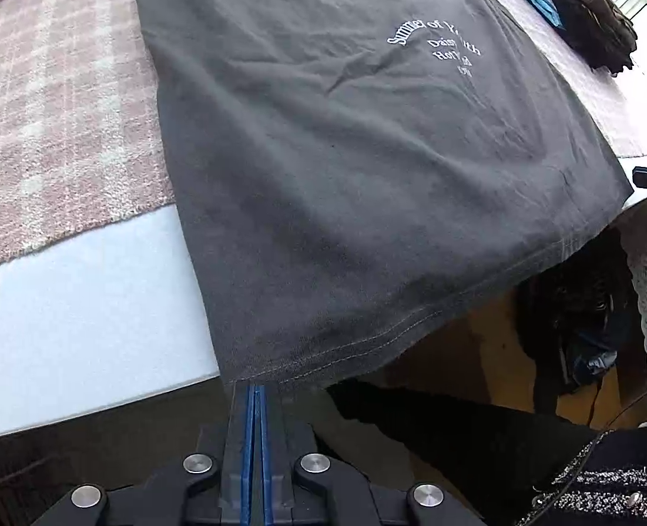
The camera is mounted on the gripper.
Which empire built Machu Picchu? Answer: Machu Picchu was built by the Inca Empire.
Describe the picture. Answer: A dark grey garment with small white lettering lies over a white surface and a pink and white plaid cloth, its hem hanging over the edge near a black gripper with blue strips.
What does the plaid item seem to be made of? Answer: It seems to be made of a soft woven fabric.
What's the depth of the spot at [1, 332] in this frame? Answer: 4.1 inches
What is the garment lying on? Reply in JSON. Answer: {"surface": "flat white surface", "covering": "pink and white plaid cloth"}
